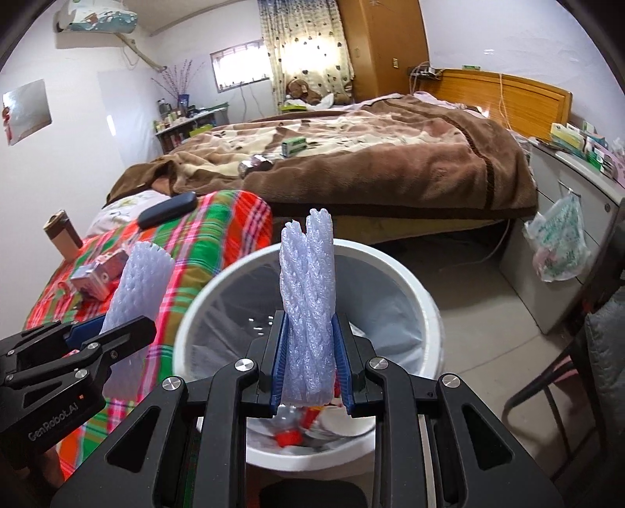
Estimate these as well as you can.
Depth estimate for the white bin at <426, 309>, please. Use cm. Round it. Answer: I'd estimate 19 centimeters.
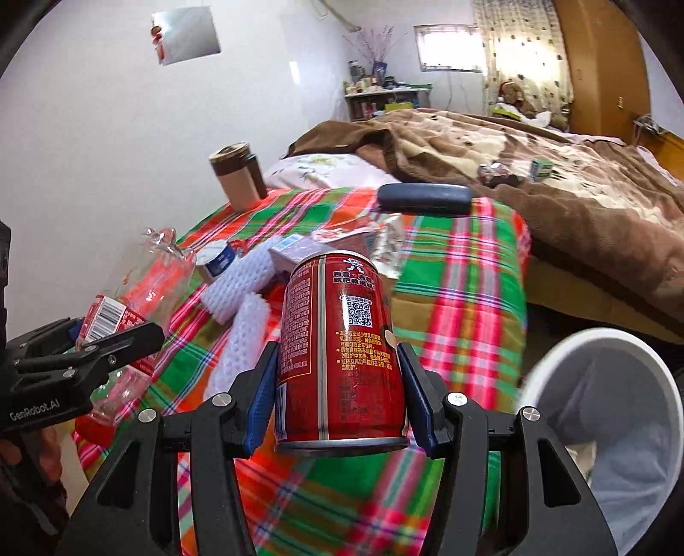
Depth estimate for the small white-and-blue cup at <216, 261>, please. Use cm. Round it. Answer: I'd estimate 26 centimeters.
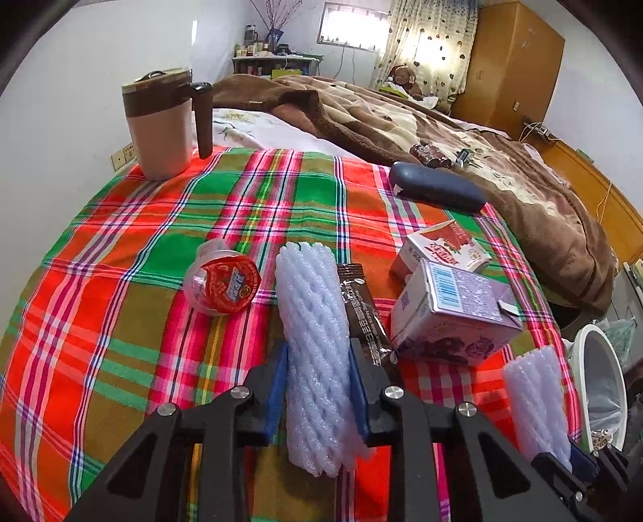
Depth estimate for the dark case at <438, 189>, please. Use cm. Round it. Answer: I'd estimate 26 centimeters.
